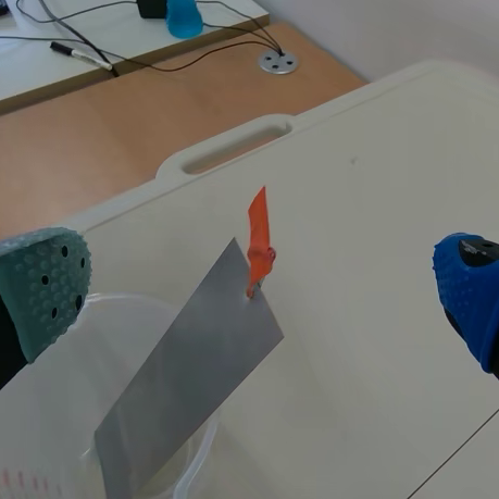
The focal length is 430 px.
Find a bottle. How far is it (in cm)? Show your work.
Pixel: (184, 21)
Opposite edges: (166, 13), (195, 4)
Size in the image = √((195 − 166)² + (13 − 4)²) = 30 px
Physical size ≈ 5.7 cm
Depth = focal length × physical size ÷ size in the image = 430 × 5.7 ÷ 30 = 81.7 cm
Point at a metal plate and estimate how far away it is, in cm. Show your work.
Pixel: (276, 64)
Opposite edges: (259, 61), (298, 61)
Size in the image = 298 − 259 = 39 px
Physical size ≈ 7.3 cm
Depth = focal length × physical size ÷ size in the image = 430 × 7.3 ÷ 39 = 80.5 cm
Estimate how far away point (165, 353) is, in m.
0.17
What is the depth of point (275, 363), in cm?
25.2
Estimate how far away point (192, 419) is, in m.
0.16
